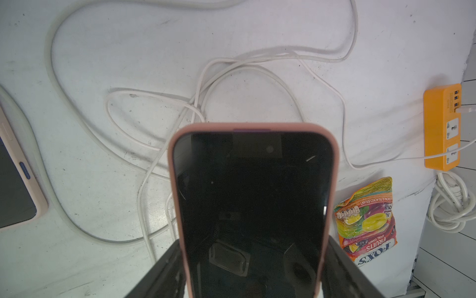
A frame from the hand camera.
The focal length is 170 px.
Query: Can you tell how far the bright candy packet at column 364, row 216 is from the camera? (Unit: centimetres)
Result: Estimated at 29.4 centimetres.
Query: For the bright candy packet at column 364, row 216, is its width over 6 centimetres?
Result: yes
